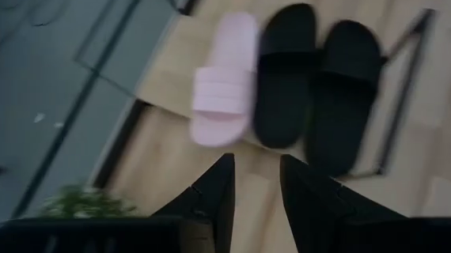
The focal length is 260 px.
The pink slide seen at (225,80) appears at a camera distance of 40 cm.
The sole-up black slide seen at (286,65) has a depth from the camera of 42 cm.
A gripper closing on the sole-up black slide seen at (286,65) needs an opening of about 8 cm.
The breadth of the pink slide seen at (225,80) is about 10 cm.
